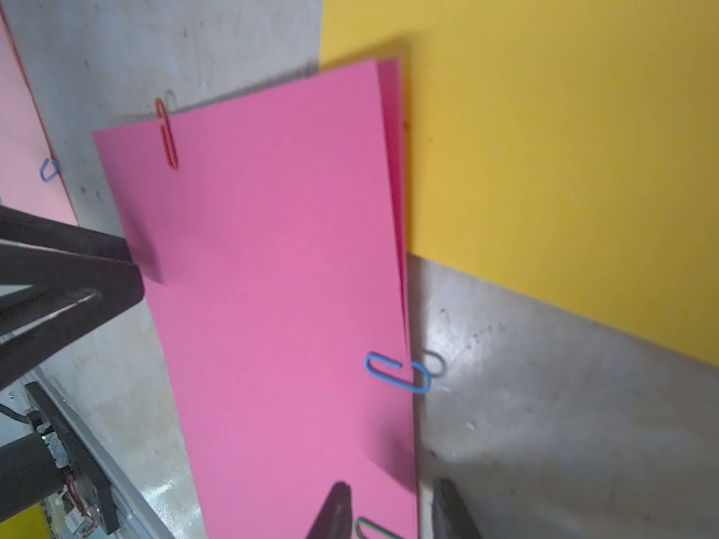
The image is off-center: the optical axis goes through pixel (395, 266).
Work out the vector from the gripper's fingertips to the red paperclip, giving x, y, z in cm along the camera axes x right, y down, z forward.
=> (-8.0, -10.8, 2.5)
